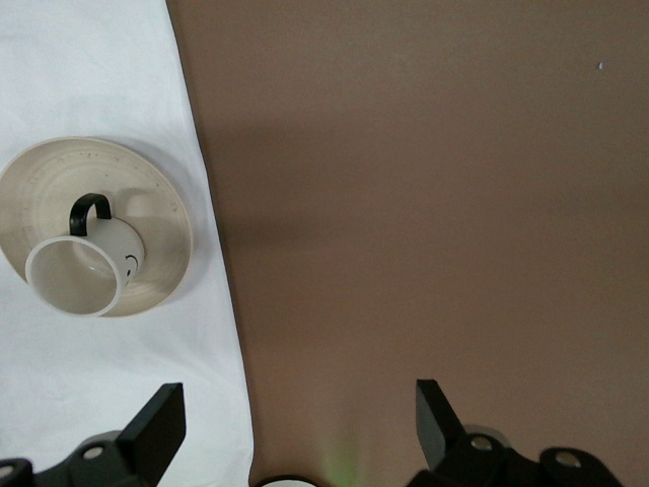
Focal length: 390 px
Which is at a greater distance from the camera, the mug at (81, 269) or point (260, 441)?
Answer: point (260, 441)
